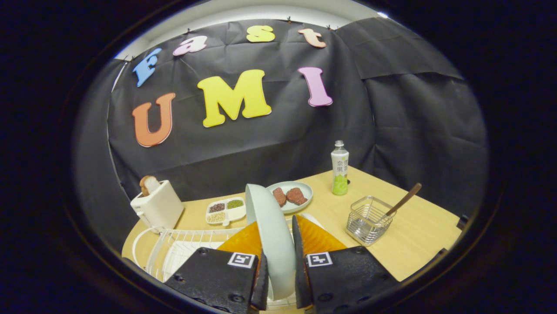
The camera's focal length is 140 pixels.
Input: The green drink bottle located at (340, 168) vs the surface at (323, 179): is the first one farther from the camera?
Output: no
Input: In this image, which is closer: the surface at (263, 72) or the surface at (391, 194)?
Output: Should be the surface at (391, 194).
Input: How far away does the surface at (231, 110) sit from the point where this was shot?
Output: About 59.5 cm.
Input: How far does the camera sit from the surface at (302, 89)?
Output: I'd estimate 66.0 cm.
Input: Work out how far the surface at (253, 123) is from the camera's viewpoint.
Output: 63.8 cm, roughly.
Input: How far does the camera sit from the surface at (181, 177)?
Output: The surface at (181, 177) sits about 57.8 cm away.
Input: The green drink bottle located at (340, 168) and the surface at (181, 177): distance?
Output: Straight line: 72.7 cm.
